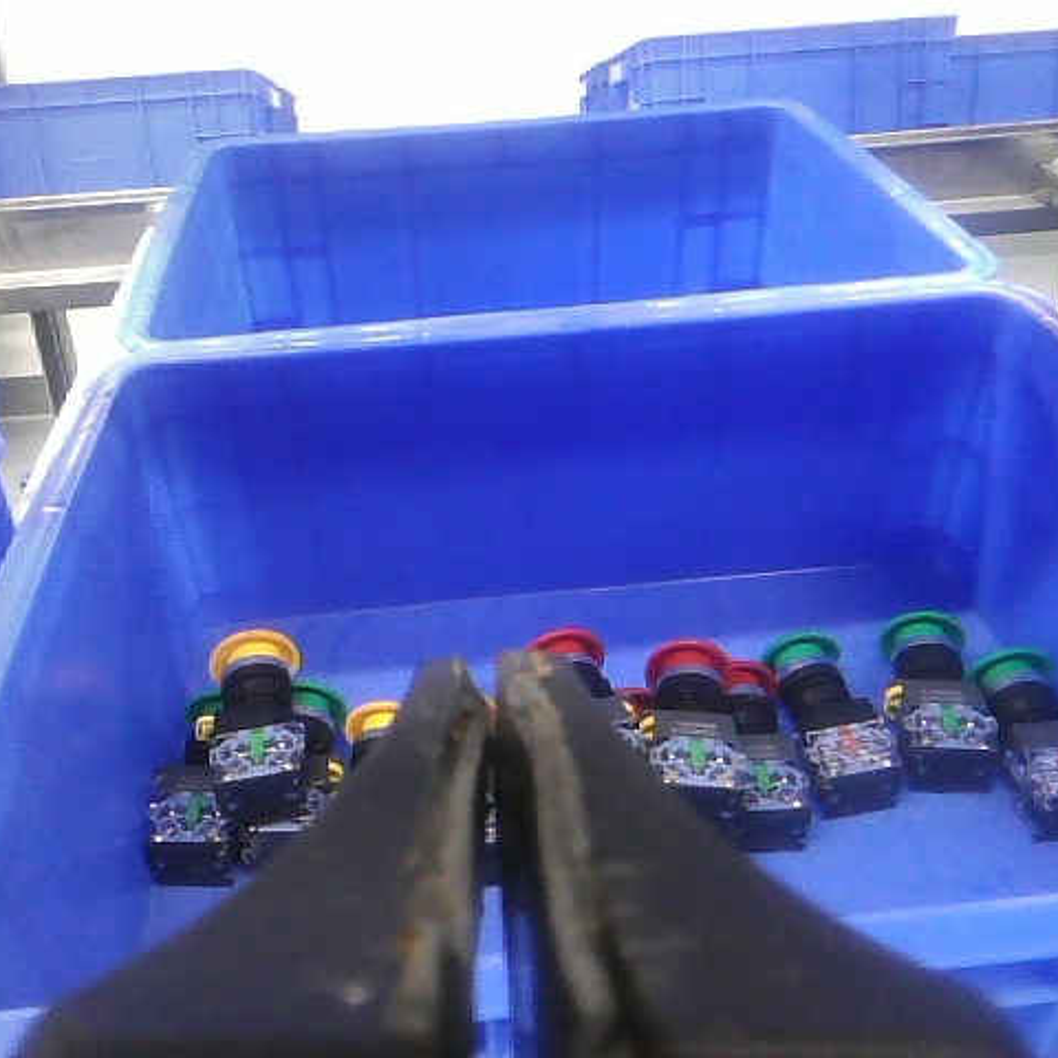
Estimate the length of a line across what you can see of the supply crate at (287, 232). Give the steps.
True size ≈ 42.8 cm
Opposite edges: (144, 253), (897, 180)
Size in pixels = √((897 - 144)² + (253 - 180)²) = 757 px
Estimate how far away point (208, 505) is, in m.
0.521
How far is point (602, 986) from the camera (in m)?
0.064
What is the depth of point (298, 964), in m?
0.062
